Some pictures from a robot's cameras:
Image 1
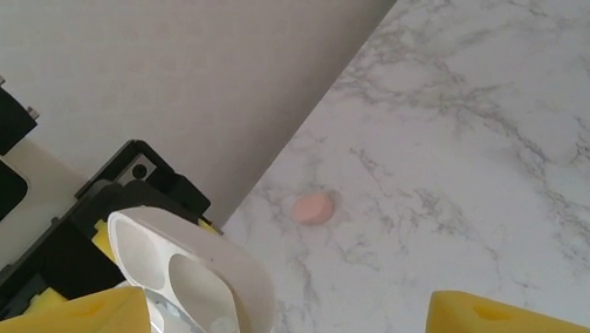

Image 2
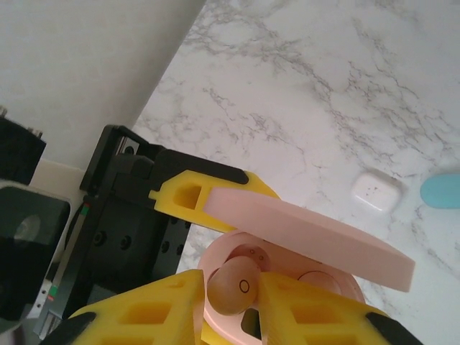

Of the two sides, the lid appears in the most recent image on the right.
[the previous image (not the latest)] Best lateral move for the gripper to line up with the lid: left.
